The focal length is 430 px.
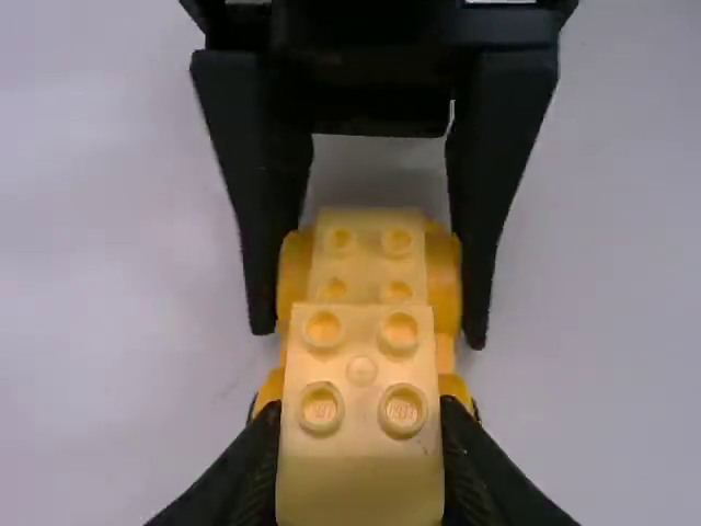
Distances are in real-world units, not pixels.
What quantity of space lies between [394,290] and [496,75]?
0.192 feet

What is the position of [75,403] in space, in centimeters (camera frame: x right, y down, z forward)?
(-9.6, 4.6, 14.3)

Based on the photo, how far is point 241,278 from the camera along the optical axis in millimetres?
164

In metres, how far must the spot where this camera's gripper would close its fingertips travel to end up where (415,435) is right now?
0.015

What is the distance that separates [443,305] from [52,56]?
266mm

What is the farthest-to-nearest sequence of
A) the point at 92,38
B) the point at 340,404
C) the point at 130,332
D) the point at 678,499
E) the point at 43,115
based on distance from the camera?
the point at 92,38 → the point at 43,115 → the point at 130,332 → the point at 678,499 → the point at 340,404

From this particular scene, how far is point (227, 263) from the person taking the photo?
0.550ft

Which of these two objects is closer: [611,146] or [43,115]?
[611,146]

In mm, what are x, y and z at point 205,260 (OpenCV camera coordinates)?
(-61, -3, 169)

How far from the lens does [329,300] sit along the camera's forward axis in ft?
0.373

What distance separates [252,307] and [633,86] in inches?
8.35

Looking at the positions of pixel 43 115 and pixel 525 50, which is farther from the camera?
pixel 43 115

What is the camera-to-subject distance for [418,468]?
0.270ft

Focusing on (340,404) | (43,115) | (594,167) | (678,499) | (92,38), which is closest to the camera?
(340,404)

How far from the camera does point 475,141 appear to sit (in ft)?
0.350

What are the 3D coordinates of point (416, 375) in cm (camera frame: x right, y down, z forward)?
(1.2, 2.3, 9.1)

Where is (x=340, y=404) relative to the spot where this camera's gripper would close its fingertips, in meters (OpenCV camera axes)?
(-0.005, -0.006, -0.008)

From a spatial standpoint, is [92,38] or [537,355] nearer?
[537,355]

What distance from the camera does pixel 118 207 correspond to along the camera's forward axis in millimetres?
184

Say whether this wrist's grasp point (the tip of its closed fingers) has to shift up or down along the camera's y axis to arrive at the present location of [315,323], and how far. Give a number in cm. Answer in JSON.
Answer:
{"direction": "up", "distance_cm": 2.1}

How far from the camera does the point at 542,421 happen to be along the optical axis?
135 mm

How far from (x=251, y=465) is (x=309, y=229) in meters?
0.078

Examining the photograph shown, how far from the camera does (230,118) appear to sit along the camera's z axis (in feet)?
0.360

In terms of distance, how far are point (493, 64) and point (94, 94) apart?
0.214 metres

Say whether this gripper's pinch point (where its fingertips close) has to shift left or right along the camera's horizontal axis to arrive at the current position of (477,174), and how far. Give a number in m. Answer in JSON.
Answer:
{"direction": "right", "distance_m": 0.029}

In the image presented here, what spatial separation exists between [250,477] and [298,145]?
0.107m

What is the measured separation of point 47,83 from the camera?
22.9cm
